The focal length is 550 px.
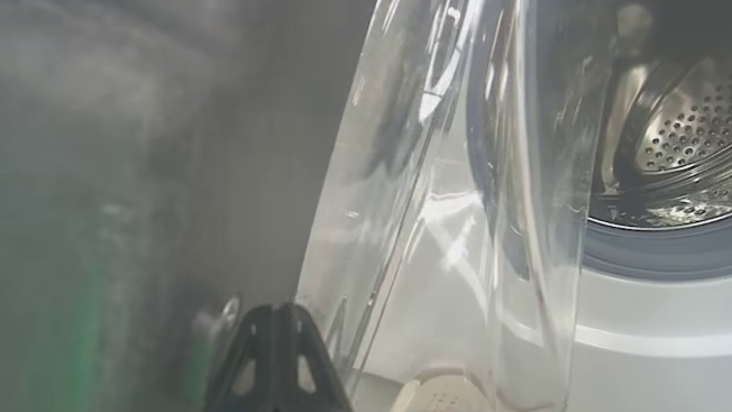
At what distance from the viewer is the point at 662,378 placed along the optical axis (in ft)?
1.84

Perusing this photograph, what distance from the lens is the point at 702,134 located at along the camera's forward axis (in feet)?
1.58

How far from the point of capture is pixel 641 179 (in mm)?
510

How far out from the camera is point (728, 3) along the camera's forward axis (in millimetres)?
427

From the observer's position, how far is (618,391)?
0.58 m

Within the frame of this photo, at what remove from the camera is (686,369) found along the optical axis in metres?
0.55

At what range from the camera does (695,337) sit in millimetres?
548

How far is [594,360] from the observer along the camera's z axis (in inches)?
22.33

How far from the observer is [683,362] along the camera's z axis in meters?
0.55
